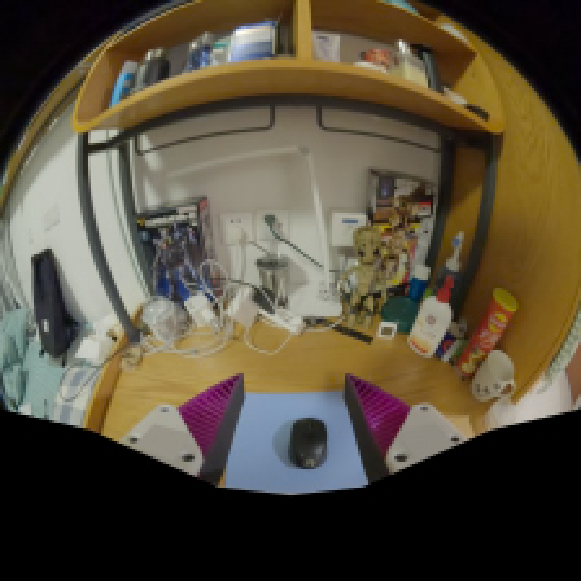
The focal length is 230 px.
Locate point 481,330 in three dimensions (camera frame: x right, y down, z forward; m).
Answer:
(0.401, 0.086, 0.342)

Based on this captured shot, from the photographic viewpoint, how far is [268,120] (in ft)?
1.369

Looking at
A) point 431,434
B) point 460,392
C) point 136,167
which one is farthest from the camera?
point 136,167

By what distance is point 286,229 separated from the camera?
0.589m

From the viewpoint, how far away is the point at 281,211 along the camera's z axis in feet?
1.840

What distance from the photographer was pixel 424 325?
43.2 centimetres

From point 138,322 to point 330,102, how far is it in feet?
2.341

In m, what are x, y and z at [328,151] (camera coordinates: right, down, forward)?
(0.091, -0.338, 0.477)

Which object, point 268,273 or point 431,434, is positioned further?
point 268,273

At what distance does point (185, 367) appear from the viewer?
0.458 meters

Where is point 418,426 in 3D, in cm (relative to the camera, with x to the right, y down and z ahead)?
(6.0, 6.4, 7.8)

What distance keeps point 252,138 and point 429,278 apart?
63.1 centimetres

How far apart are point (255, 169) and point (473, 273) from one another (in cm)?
60.9

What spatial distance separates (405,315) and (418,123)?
1.536 feet

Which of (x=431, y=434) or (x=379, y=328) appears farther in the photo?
(x=379, y=328)

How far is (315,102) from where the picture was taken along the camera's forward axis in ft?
0.981

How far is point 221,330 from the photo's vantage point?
550mm

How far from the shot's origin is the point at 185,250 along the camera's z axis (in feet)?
1.710

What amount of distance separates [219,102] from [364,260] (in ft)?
1.567

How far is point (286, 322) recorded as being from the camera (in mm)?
529

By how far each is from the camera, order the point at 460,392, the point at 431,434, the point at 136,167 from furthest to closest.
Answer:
the point at 136,167 > the point at 460,392 > the point at 431,434

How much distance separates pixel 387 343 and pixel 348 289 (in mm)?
187

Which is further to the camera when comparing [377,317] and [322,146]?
[377,317]
